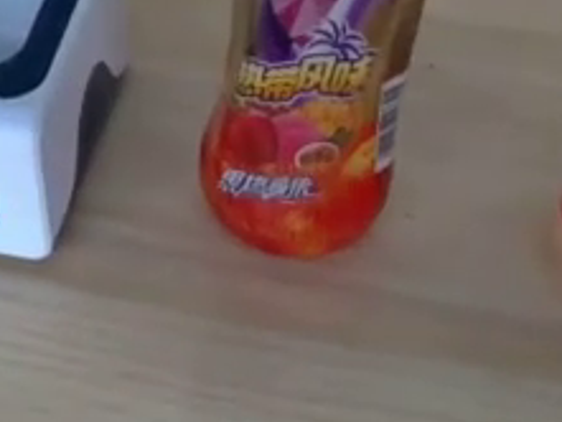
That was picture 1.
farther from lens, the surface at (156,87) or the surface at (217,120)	the surface at (156,87)
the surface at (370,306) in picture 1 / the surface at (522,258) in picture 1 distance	2.3 inches
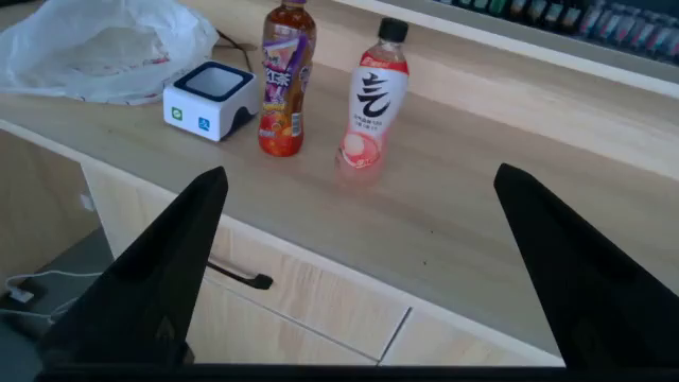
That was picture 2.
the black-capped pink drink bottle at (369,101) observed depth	15.3 inches
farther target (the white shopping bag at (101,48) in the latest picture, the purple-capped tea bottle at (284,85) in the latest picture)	the white shopping bag
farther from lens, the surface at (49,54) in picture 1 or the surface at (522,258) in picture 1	the surface at (522,258) in picture 1
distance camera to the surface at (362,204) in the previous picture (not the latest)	10.8 inches
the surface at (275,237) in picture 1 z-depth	10.8 inches
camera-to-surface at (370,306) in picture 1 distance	10.9 inches
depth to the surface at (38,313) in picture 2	47.4 inches
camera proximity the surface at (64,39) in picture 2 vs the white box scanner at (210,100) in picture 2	the white box scanner at (210,100) in picture 2
